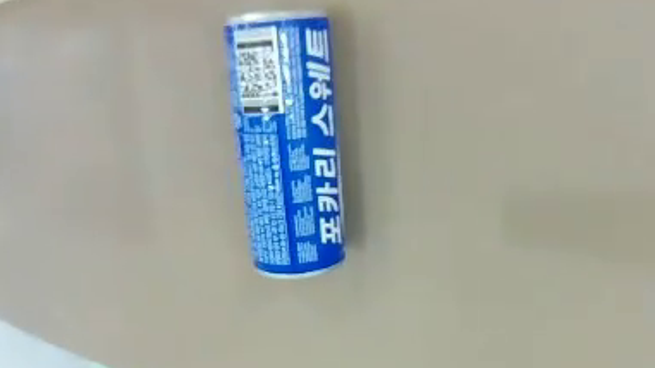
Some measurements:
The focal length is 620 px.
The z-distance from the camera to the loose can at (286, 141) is 30.4 centimetres.
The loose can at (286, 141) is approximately 5.3 centimetres in width.
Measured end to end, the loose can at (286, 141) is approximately 13.8 centimetres.
